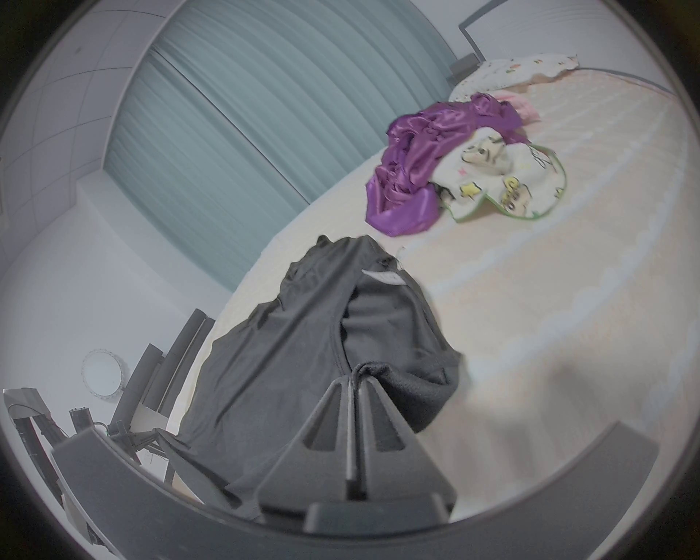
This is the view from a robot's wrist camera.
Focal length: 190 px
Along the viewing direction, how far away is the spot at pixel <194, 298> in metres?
1.86 m.

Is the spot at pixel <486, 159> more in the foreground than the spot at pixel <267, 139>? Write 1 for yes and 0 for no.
1

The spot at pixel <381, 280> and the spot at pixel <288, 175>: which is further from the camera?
The spot at pixel <288, 175>.

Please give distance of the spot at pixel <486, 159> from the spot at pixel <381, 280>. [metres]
0.15 m.

